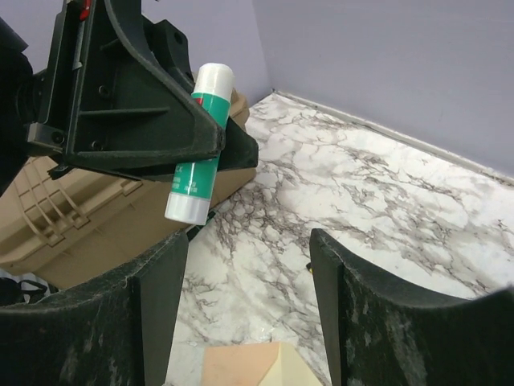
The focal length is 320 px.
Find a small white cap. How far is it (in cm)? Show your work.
Position in the image: (214, 80)
Endpoints: (198, 75), (233, 84)
Span in pixels = sqrt((233 - 198)**2 + (84 - 75)**2) = 36 px
Real span ~ 1.7 cm
Distance from the camera = focal length * real span / span in pixels = 320 * 1.7 / 36 = 15.1 cm
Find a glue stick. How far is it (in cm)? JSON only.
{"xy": [189, 196], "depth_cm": 13.9}
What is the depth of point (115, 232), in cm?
50.8
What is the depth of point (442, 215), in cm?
52.1
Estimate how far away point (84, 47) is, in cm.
16.1
